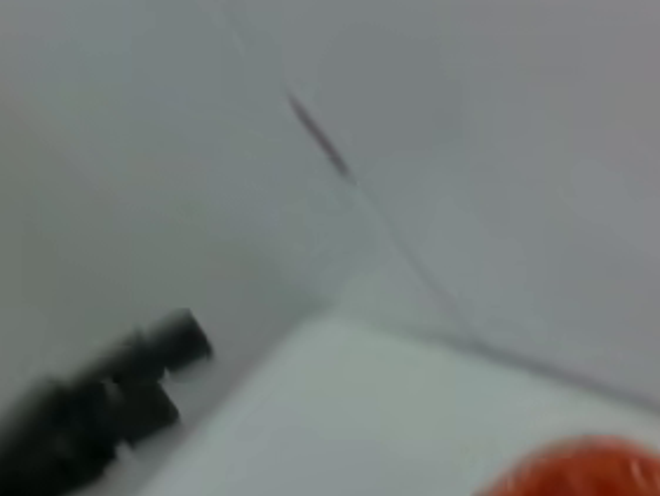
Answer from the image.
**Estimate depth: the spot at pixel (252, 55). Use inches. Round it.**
21

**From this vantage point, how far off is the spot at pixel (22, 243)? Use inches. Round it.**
33

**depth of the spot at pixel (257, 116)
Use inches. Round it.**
23

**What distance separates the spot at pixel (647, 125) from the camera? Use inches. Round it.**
15

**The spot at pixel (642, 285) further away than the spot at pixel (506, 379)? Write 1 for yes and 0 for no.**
0

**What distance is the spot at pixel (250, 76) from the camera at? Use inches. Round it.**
22

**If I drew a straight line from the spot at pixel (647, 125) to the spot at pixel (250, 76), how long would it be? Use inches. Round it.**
8

